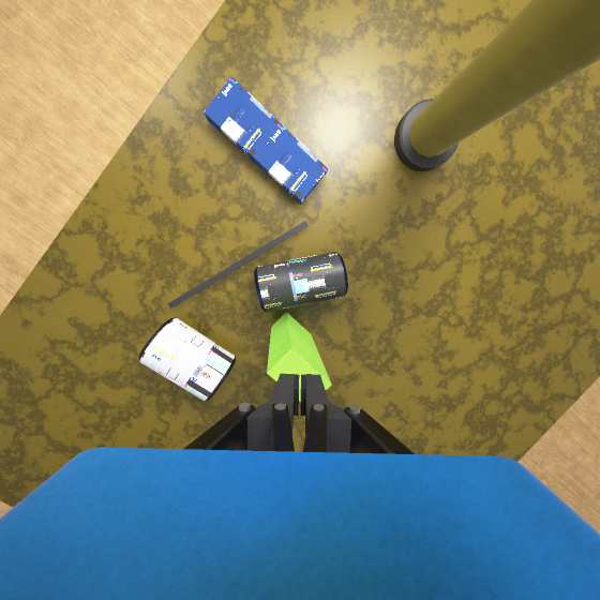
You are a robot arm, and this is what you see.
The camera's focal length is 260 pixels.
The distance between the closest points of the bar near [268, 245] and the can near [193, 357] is 2 cm.
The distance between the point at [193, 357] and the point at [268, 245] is 19 cm.
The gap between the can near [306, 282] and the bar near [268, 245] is 2 cm.
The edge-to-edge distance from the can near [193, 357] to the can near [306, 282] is 8 cm.
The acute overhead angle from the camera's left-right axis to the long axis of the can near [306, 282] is 11 degrees.
